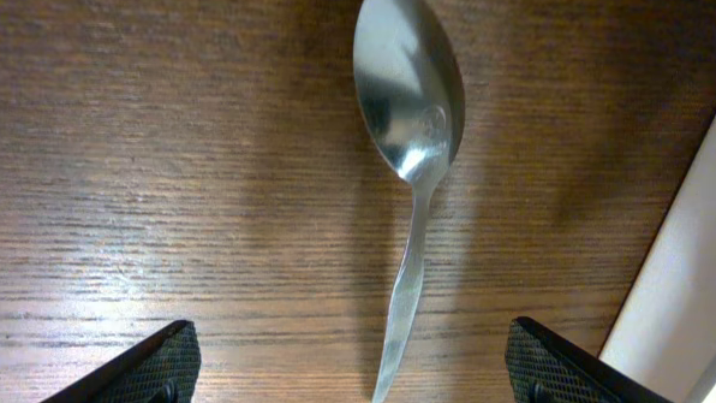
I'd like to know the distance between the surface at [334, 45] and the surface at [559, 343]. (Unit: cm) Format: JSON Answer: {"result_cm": 7.9}
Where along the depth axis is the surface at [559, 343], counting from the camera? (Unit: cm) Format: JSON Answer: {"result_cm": 7.7}
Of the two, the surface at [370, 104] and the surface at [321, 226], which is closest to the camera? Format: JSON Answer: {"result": "surface at [370, 104]"}
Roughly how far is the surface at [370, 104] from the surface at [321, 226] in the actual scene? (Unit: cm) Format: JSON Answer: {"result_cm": 3.8}
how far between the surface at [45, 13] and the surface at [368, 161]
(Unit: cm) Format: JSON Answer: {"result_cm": 7.8}
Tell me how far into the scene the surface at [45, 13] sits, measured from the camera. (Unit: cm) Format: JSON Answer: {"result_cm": 8.2}
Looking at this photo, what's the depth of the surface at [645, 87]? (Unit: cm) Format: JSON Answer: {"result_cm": 9.6}
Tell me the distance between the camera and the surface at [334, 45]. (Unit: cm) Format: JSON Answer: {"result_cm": 8.8}
